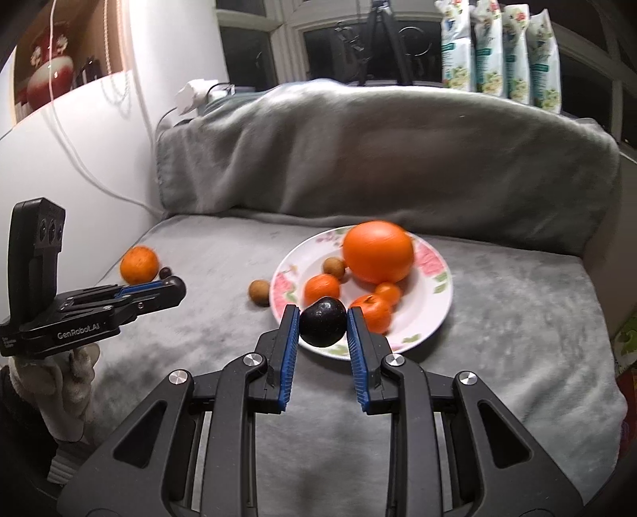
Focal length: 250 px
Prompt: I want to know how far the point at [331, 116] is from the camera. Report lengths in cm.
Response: 27.0 cm

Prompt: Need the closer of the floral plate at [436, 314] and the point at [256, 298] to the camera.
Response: The floral plate at [436, 314]

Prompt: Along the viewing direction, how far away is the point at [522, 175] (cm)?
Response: 21.5 cm

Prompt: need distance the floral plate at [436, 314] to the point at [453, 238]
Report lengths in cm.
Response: 16.2 cm

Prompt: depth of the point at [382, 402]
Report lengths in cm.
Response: 6.5 cm

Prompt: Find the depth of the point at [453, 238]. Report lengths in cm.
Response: 30.8 cm

